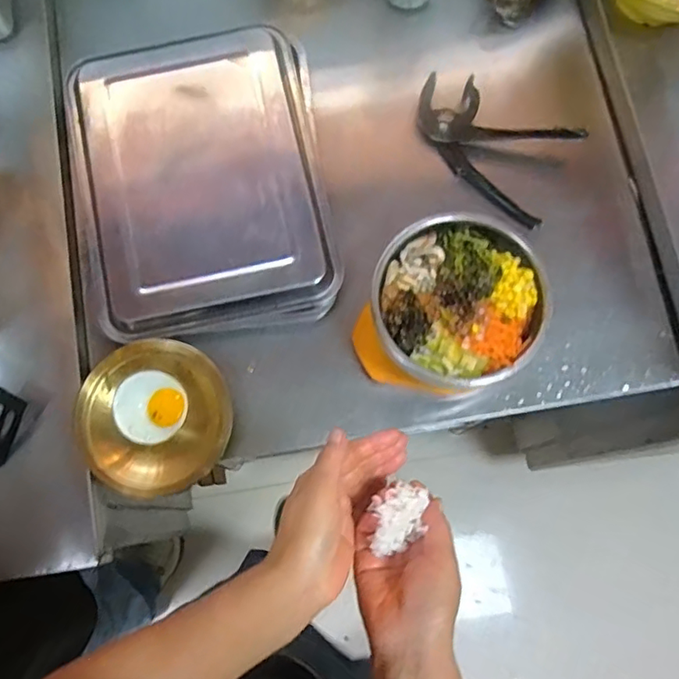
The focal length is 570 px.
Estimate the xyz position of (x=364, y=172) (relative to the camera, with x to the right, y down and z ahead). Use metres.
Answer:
(0.028, -0.205, 0.749)

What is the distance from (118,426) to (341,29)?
63.9 centimetres

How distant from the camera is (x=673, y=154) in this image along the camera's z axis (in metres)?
0.756

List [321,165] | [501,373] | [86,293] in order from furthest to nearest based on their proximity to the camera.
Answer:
[321,165] → [86,293] → [501,373]

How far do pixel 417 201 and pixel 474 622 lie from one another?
40.72 inches

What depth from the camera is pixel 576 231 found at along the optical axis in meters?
0.738

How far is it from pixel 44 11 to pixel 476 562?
1.309m

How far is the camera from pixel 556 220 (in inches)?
29.23

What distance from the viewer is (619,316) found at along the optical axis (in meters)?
0.704

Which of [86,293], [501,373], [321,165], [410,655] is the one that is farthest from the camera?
[321,165]

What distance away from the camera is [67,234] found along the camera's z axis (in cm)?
67.1

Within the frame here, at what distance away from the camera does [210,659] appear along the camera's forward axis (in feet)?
1.102

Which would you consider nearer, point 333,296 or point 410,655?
point 410,655

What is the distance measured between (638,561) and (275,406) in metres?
1.166

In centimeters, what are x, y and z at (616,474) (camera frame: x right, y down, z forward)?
(65.5, 32.8, 138.0)

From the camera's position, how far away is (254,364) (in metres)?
0.674

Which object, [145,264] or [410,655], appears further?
[145,264]

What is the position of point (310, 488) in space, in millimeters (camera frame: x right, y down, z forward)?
(-21, 105, 384)

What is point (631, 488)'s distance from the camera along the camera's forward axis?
1386 millimetres

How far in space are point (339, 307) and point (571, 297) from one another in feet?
0.906

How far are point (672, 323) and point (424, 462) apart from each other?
77.5 cm

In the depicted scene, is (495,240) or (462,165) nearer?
(495,240)

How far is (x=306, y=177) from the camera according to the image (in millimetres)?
702
